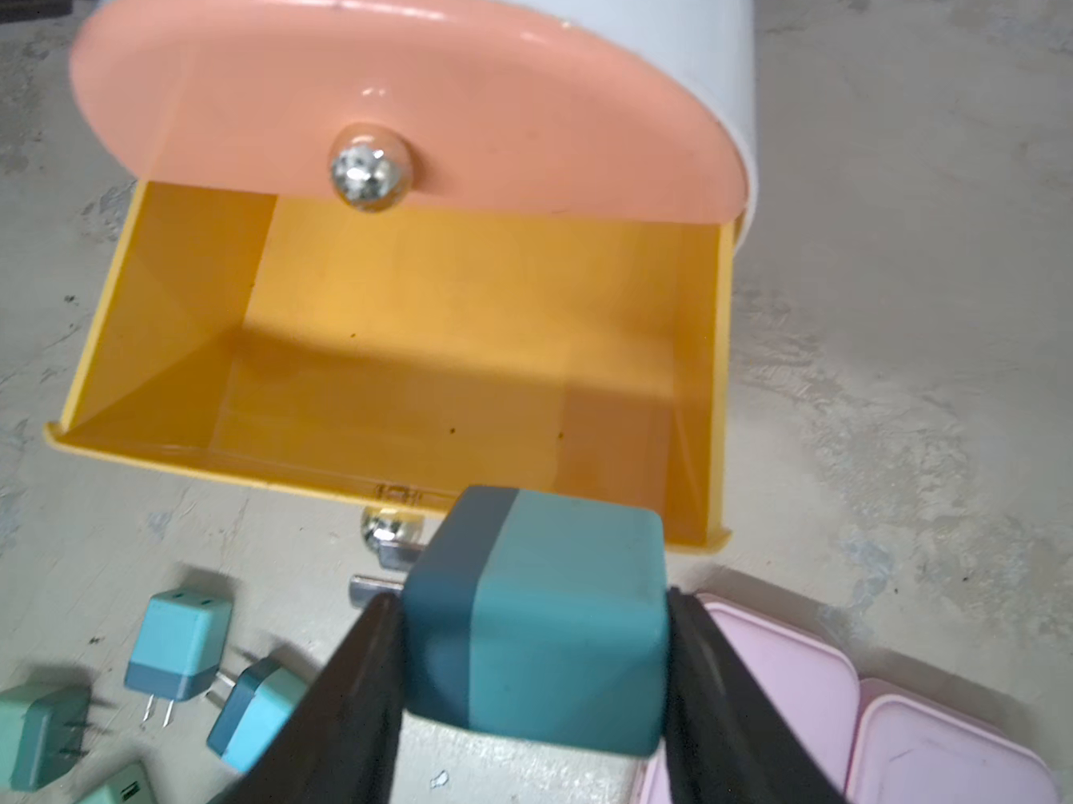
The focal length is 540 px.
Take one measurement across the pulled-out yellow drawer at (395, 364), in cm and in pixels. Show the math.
Real size ≈ 21.8 cm
Edges: (86, 342), (725, 388)
Size in the image = √((725 − 86)² + (388 − 342)²) = 641 px
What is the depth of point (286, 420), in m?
0.25
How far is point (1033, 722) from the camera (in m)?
0.28
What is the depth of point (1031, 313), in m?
0.33
